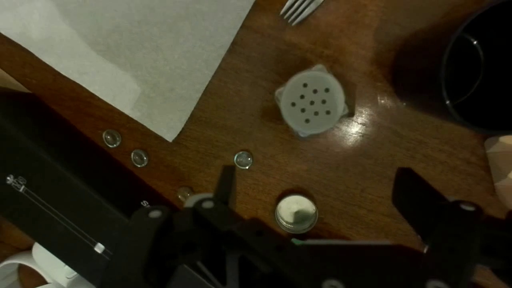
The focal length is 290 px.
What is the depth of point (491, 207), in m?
0.281
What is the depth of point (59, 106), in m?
0.316
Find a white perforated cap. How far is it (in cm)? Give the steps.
Position in the image: (313, 108)
Edge pixels: (282, 113), (343, 90)
Size in pixels = sqrt((343 - 282)^2 + (113 - 90)^2) = 65 px
Actual size: about 4.1 cm
Distance = focal length * actual size / size in pixels = 290 * 4.1 / 65 = 18.3 cm
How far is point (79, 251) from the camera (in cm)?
27.3
